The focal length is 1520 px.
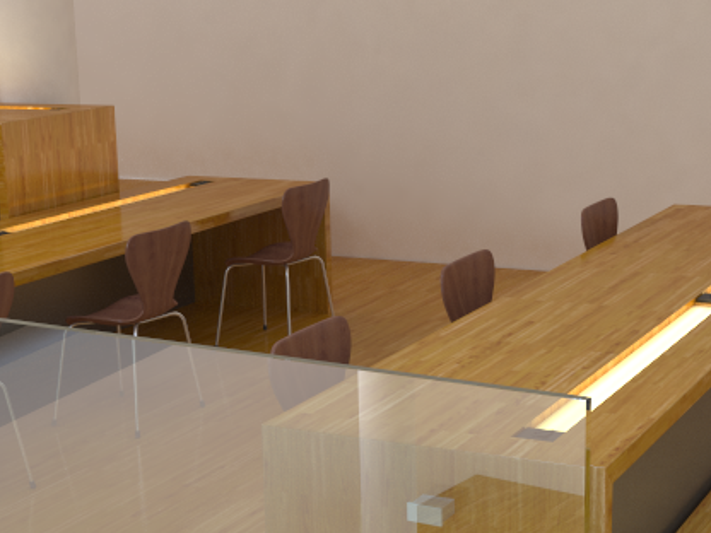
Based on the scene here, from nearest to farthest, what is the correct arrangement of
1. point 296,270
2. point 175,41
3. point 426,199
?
point 296,270 < point 426,199 < point 175,41

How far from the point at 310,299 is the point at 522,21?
1.84 metres

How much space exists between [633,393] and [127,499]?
1.17 metres

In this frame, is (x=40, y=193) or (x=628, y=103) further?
(x=628, y=103)

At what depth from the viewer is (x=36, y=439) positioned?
3.53 meters

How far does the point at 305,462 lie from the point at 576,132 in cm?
478

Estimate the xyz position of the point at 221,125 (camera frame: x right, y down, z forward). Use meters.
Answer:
(-0.75, -0.79, 8.56)

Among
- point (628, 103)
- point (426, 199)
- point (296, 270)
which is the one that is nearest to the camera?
point (296, 270)

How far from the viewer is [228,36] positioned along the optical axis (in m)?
8.44

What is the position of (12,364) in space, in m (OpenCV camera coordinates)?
(-0.80, 0.23, 3.52)

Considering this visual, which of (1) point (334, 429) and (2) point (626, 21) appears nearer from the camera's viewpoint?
(1) point (334, 429)

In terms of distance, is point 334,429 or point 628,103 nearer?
point 334,429

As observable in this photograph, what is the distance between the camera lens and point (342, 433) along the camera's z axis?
3059mm

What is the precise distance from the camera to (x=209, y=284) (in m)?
7.24

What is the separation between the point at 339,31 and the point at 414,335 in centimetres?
225

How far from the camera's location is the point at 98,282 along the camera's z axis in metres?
6.59

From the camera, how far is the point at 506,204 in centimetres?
786

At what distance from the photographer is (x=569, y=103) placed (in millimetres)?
7610

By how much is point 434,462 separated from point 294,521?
386 mm

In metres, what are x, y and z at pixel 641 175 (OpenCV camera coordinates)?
(1.41, -0.45, 7.51)

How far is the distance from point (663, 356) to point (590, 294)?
726 mm

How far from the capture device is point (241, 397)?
3180mm

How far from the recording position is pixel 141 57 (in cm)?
873
